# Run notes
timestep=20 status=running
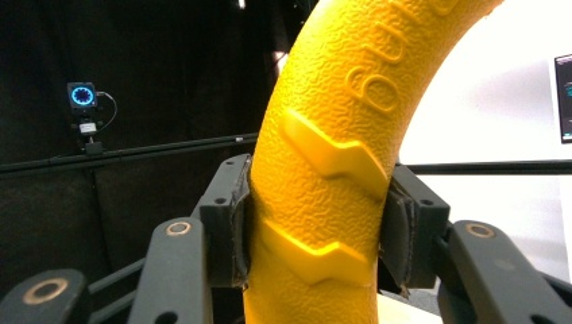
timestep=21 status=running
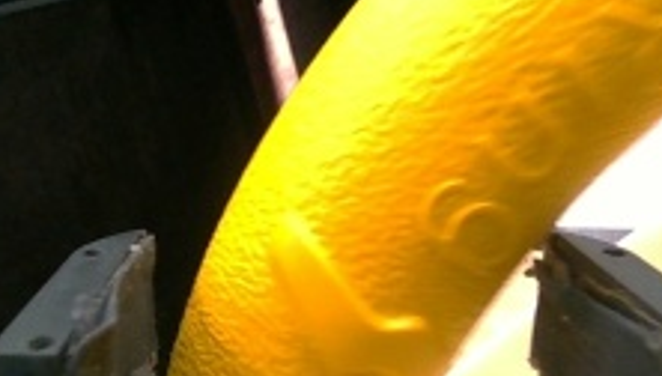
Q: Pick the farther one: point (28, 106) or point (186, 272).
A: Comparing point (186, 272) and point (28, 106), the more distant object is point (186, 272).
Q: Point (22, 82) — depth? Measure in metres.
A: Point (22, 82) lies at roughly 1.052 m from the camera.
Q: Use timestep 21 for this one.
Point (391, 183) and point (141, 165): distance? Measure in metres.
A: distance from point (391, 183) to point (141, 165) is roughly 1.180 m
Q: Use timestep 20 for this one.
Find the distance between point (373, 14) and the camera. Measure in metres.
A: Point (373, 14) sits 0.067 m from the camera.
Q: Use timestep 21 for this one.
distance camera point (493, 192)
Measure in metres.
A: Looking through the camera, point (493, 192) is about 0.077 m away.
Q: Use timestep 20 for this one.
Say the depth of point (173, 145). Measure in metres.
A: Relative to the camera, point (173, 145) sits at a depth of 1.049 m.
